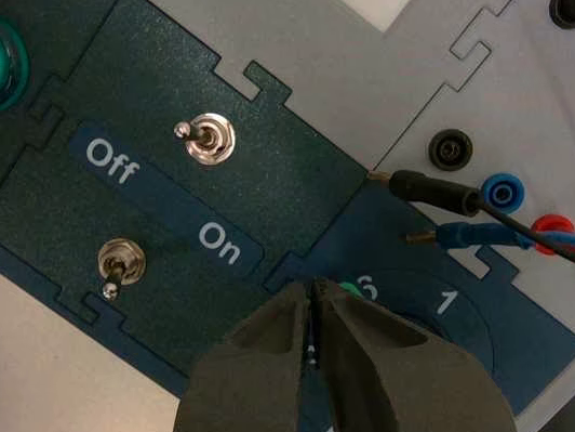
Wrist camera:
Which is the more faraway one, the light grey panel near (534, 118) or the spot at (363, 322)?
Of the light grey panel near (534, 118) and the spot at (363, 322), the more remote from the camera is the light grey panel near (534, 118).
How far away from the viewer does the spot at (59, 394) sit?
The distance from the camera to the spot at (59, 394) is 272 mm.
